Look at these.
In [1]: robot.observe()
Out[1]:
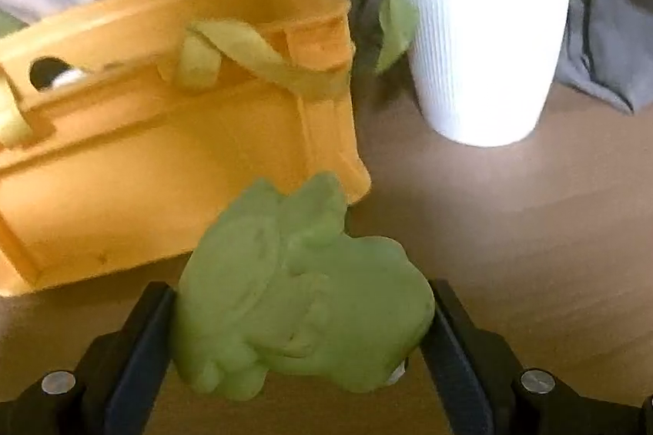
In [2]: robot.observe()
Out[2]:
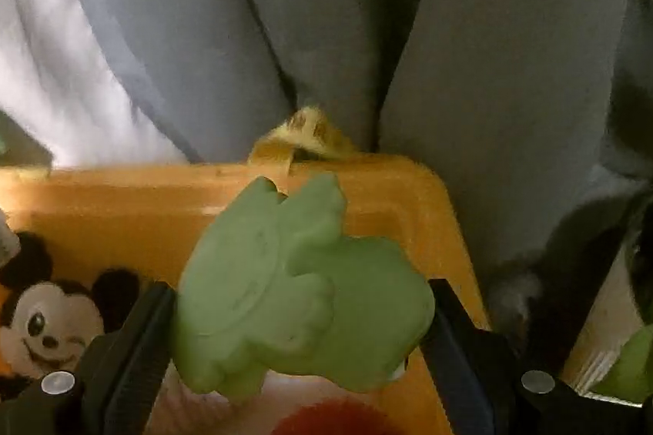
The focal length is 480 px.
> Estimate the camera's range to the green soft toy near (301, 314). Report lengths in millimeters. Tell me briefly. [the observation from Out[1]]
89 mm from the camera.
